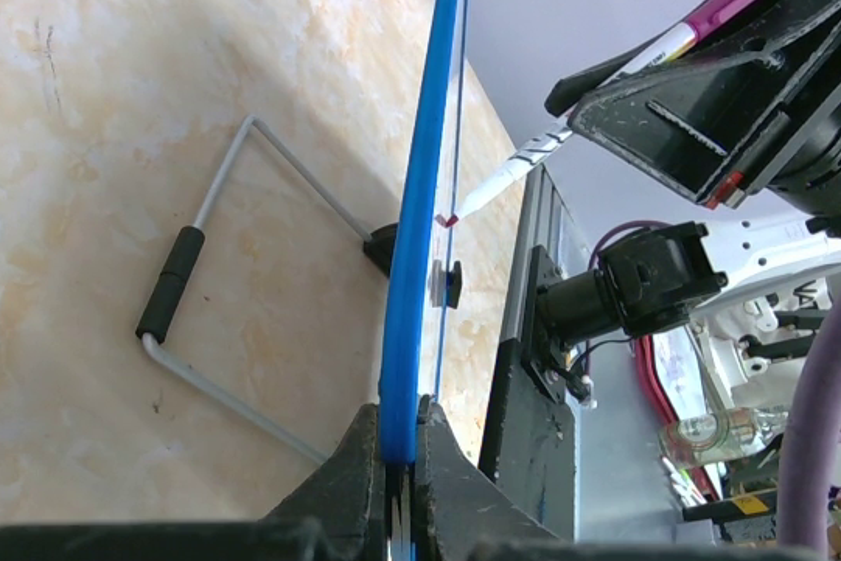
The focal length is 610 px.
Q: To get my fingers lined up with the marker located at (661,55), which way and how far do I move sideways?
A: To line the gripper up with the marker located at (661,55), it needs to move 4.2 inches to the right.
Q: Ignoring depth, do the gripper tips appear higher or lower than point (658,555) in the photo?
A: In the photo, the gripper tips appear higher than point (658,555).
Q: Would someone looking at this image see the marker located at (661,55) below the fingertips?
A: No.
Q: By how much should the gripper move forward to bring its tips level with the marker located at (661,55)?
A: For the fingertips to be even with the marker located at (661,55), the arm must advance 6.7 inches.
